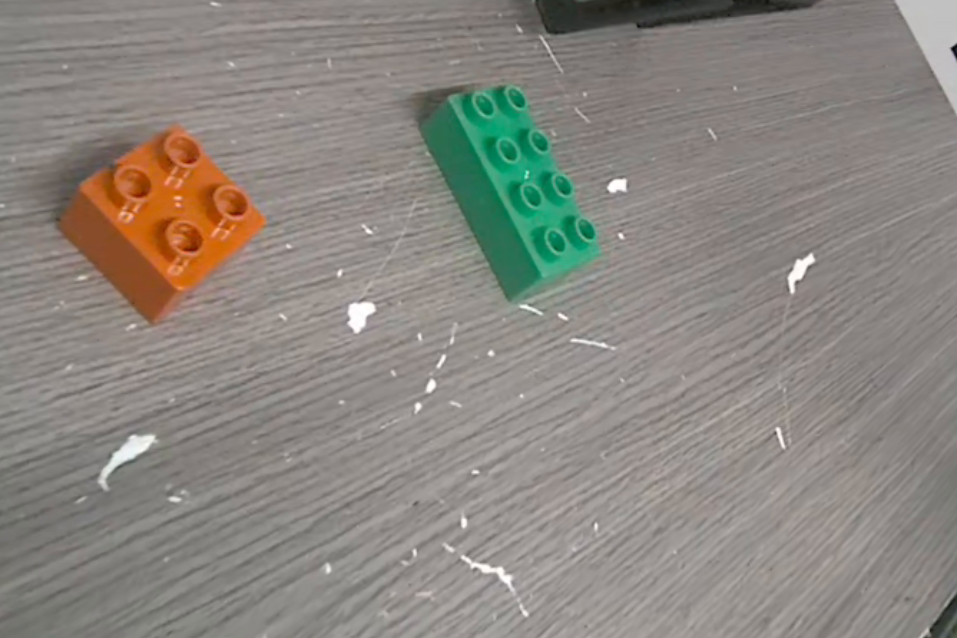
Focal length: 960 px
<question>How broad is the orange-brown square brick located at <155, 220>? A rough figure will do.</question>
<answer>4 centimeters</answer>
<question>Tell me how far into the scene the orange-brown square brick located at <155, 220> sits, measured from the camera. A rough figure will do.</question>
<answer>23 centimeters</answer>
